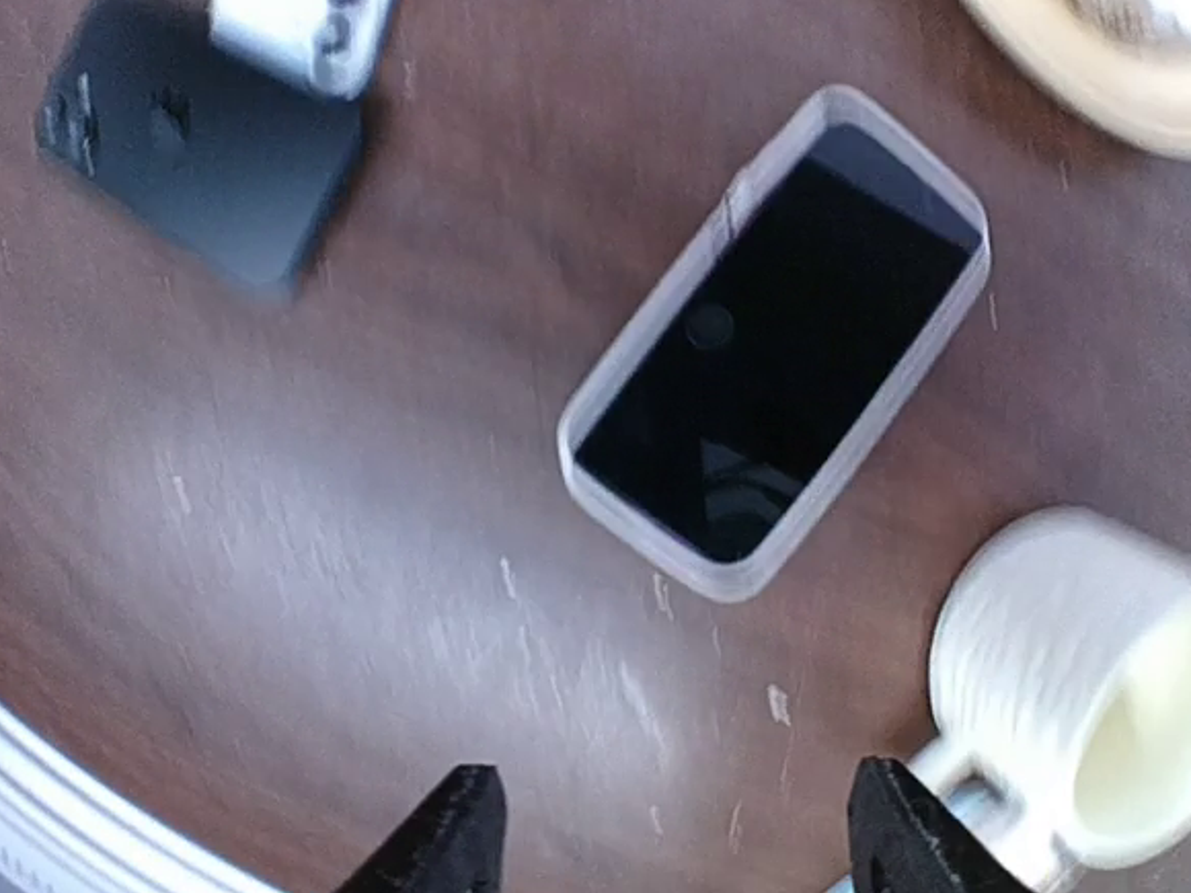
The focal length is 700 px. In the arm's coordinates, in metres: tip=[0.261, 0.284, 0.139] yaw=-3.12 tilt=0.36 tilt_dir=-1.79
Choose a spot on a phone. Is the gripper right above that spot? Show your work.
Phone: at (775, 352)
Spot straight below the gripper: (637, 578)
Gap right in the image ≈ 0.043 m
Gap up in the image ≈ 0.071 m
Image right, in the arm's axes = (cos(yaw), sin(yaw)) = (cos(-3.12), sin(-3.12)) = (-1.000, -0.022)
Image up, in the arm's axes = (-sin(yaw), cos(yaw)) = (0.022, -1.000)
Move = gap right × image right + gap up × image up = 0.043 × (-1.000, -0.022) + 0.071 × (0.022, -1.000) = (-0.041, -0.072) m
Goal = tip + move = (0.261, 0.284) + (-0.041, -0.072) = (0.220, 0.212) m
Length of the move = √((-0.041)² + (-0.072)²) = 0.083 m
Lined up (within 0.02 m)? 0.083 ≥ 0.02, so no
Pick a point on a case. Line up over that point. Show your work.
Case: at (840, 105)
Spot straight below the gripper: (637, 578)
Gap right in the image ≈ 0.070 m
Gap up in the image ≈ 0.156 m
Image right, in the arm's axes = (cos(yaw), sin(yaw)) = (cos(-3.12), sin(-3.12)) = (-1.000, -0.022)
Image up, in the arm's axes = (-sin(yaw), cos(yaw)) = (0.022, -1.000)
Move = gap right × image right + gap up × image up = 0.070 × (-1.000, -0.022) + 0.156 × (0.022, -1.000) = (-0.067, -0.158) m
Goal = tip + move = (0.261, 0.284) + (-0.067, -0.158) = (0.194, 0.126) m
Length of the move = √((-0.067)² + (-0.158)²) = 0.172 m
Lined up before the move (within 0.02 m)? 0.172 ≥ 0.02, so no
